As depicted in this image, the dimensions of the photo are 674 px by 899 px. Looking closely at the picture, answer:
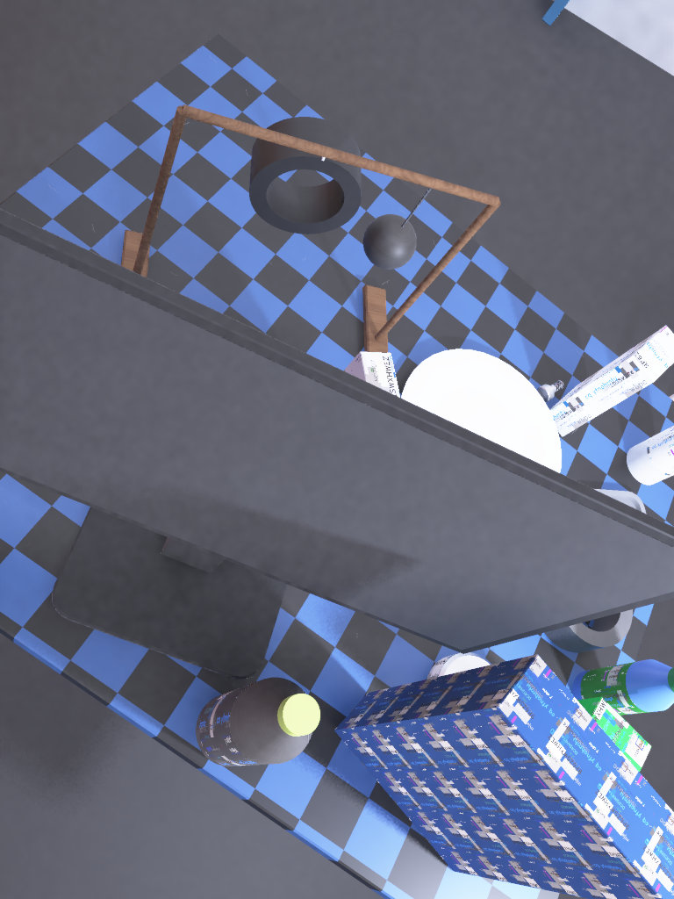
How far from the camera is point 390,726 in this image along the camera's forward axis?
69.0 centimetres

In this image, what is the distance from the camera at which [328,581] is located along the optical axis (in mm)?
694

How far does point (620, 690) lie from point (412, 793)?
0.271 metres

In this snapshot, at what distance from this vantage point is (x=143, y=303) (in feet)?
1.303

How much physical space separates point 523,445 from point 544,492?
589 mm

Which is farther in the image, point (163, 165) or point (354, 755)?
point (354, 755)

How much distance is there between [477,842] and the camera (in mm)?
702

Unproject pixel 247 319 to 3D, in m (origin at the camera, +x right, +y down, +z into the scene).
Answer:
(-0.110, -0.159, 0.942)

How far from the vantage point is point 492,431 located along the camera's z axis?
102.0cm

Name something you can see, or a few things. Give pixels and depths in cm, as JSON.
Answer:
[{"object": "box", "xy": [615, 382], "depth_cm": 95.8}, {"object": "monitor", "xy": [277, 481], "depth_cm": 54.0}]

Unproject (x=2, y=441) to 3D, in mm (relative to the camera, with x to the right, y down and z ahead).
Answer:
(-265, -7, 609)

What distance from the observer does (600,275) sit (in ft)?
8.259

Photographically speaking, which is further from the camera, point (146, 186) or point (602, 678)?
point (146, 186)

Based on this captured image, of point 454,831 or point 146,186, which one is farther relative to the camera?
point 146,186

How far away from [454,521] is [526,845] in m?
0.309

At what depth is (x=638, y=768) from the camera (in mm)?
725

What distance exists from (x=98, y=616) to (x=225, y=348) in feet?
1.399

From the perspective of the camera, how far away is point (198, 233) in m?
0.962
